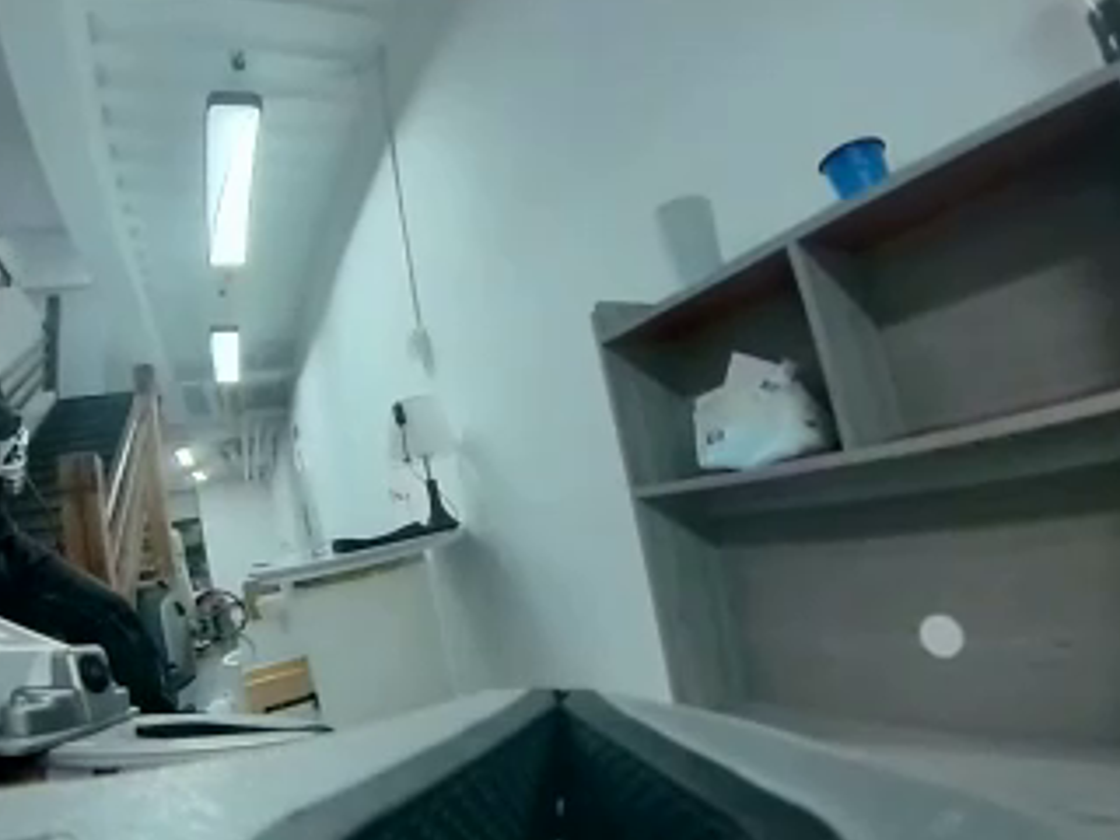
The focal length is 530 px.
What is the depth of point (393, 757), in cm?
7.7
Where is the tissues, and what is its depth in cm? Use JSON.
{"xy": [757, 411], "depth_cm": 57.2}
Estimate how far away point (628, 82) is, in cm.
79.1
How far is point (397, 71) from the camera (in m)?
1.693
